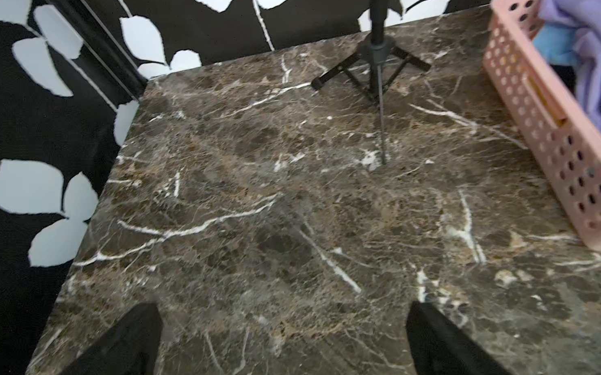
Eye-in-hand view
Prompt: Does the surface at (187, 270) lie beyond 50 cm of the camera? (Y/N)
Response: N

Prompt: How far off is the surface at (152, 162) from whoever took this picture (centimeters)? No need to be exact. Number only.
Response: 42

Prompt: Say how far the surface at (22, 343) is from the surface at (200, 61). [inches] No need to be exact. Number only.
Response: 19

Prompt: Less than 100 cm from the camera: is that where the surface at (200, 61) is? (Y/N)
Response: Y

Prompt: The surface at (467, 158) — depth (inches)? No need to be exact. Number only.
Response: 12

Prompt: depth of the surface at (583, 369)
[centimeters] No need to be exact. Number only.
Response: 23

